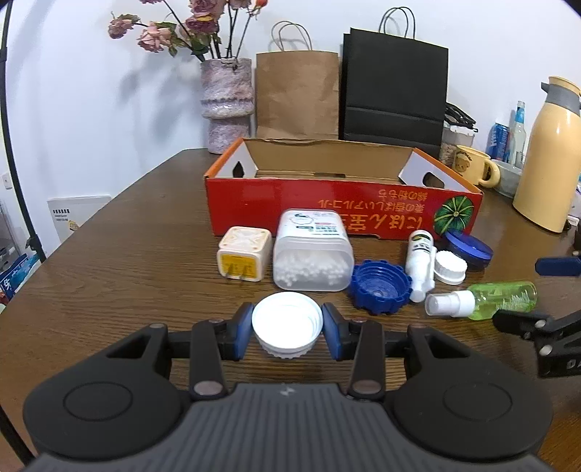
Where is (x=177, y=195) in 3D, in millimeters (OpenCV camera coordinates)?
(-183, -78, 419)

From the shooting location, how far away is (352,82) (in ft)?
1.742

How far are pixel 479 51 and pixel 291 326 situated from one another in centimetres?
92.3

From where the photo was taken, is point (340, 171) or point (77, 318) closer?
point (77, 318)

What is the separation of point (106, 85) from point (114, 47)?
0.450 ft

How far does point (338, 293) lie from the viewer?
231 mm

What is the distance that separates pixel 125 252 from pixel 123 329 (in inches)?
4.83

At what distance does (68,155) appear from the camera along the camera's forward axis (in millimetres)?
749

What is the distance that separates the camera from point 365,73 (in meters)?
0.517

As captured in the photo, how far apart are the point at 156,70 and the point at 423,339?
88.0 centimetres

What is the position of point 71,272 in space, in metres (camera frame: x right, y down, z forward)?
(-0.253, 0.035, 0.240)

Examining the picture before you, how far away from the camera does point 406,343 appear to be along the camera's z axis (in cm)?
9.7

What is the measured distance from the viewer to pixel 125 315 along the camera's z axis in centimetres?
19.9

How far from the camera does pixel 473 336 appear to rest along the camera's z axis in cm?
18.3

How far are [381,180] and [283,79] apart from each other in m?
0.357

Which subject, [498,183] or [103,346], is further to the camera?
[498,183]

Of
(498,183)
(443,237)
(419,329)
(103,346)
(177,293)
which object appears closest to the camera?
(419,329)

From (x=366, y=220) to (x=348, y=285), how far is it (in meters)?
0.090

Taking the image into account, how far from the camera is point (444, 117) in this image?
54.2 cm

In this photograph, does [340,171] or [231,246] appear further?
[340,171]

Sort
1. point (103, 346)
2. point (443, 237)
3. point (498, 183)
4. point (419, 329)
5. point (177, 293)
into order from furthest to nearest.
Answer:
point (498, 183)
point (443, 237)
point (177, 293)
point (103, 346)
point (419, 329)

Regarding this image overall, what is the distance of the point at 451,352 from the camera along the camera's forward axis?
0.242ft

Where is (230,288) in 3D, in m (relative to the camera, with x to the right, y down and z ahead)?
(-0.052, 0.041, 0.237)
